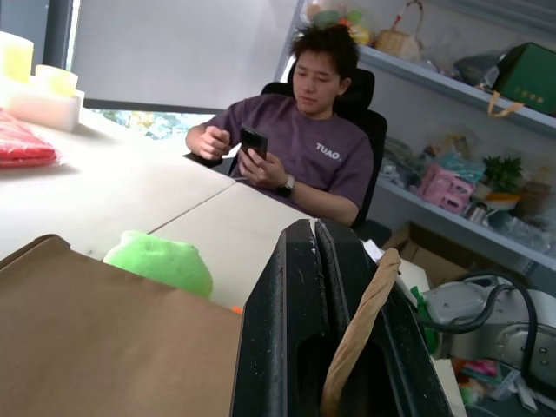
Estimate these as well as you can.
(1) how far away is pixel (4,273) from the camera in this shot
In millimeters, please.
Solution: 206 millimeters
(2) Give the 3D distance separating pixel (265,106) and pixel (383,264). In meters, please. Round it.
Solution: 1.14 meters
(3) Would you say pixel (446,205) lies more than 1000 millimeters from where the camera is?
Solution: yes
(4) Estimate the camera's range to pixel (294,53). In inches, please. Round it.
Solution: 42 inches
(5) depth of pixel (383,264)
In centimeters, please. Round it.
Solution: 7 centimeters
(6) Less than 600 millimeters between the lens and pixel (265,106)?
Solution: no
